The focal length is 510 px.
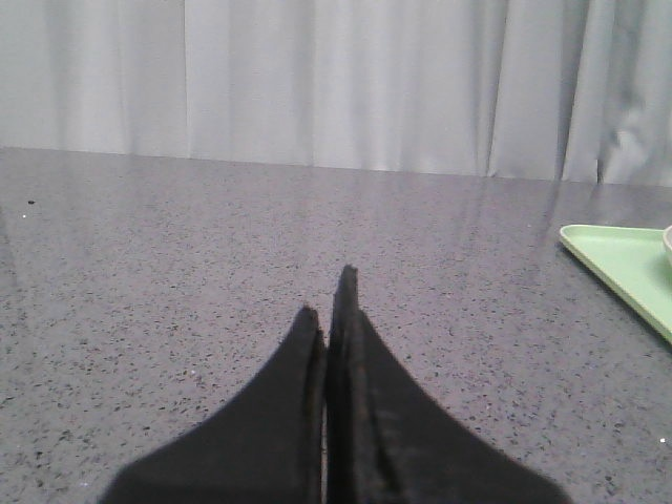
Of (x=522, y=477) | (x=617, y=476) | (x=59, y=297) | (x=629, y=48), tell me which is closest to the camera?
(x=522, y=477)

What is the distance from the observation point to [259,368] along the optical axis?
0.279m

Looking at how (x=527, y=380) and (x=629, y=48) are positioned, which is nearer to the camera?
(x=527, y=380)

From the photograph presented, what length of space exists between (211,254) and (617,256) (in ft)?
1.169

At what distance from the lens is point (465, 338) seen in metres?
0.320

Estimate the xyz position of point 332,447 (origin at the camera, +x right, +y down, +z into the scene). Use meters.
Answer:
(-0.001, 0.038, 0.089)

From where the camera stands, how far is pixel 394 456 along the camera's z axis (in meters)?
0.060

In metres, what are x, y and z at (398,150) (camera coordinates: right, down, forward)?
(0.089, -0.113, 0.745)

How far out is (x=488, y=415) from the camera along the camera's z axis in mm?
254

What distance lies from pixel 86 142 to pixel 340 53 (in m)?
0.384

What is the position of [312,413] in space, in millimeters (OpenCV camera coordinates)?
(-4, 28, 79)

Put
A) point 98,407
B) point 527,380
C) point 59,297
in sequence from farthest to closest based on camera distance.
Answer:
point 59,297
point 527,380
point 98,407

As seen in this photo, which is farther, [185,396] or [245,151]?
[245,151]

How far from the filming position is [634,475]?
8.79 inches

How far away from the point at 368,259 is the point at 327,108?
35.7 cm

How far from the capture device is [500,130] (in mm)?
728

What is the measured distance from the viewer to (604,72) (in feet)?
2.310

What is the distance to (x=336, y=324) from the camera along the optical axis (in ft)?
0.388

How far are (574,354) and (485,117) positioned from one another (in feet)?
1.579

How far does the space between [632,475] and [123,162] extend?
67.3 centimetres

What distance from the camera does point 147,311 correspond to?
32.9 centimetres

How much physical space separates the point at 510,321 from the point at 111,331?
9.91 inches

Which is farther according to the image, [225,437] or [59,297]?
[59,297]
